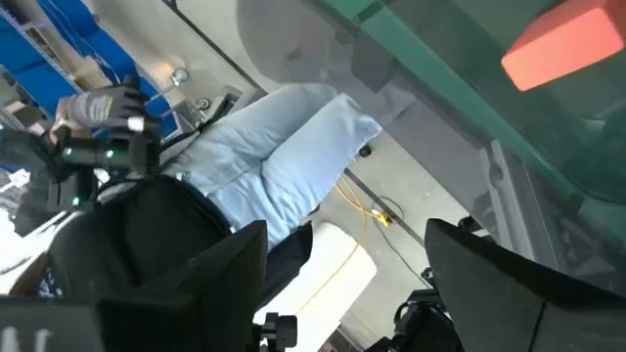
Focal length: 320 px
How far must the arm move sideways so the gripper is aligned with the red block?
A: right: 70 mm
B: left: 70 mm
A: right: 70 mm
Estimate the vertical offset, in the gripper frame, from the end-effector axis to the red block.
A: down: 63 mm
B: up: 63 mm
B: up: 63 mm
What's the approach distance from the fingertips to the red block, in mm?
10 mm.
